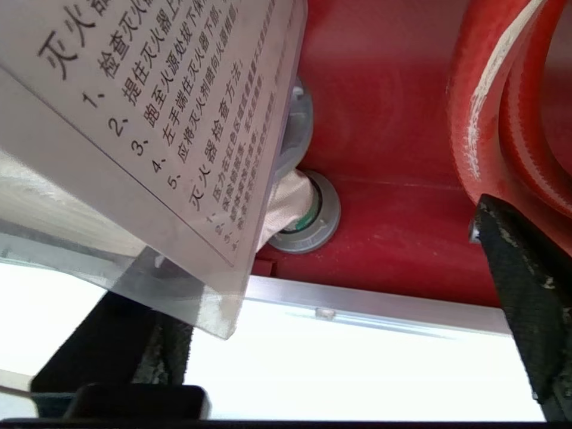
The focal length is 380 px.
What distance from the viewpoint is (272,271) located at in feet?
1.61

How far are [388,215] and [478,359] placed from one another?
0.19 meters

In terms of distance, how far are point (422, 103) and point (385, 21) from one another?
9.5cm

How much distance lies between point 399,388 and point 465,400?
0.07 metres

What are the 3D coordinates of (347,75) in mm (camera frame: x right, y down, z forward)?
(48, -108, 300)

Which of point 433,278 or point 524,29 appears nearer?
point 524,29

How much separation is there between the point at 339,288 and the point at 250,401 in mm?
166

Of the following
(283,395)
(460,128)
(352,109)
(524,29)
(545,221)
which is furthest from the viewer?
(283,395)

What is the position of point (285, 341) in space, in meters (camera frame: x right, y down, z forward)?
(0.000, 0.143, 0.441)

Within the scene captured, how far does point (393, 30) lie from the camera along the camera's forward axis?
247mm

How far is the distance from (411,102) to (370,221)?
19.7 cm

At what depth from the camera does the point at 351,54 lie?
27.5cm

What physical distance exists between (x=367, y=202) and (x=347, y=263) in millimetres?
82

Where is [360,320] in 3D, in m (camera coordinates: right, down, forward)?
(0.079, 0.111, 0.404)

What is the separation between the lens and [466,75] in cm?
11.8

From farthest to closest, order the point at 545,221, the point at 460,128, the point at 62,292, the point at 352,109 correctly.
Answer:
the point at 62,292 > the point at 352,109 > the point at 545,221 > the point at 460,128

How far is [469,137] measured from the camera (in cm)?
14.1

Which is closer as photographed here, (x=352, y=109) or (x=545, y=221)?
(x=545, y=221)

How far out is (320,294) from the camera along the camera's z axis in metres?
0.41

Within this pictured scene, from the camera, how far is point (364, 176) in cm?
49.2

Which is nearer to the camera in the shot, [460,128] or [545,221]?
[460,128]

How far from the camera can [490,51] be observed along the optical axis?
107 mm

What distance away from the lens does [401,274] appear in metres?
0.46
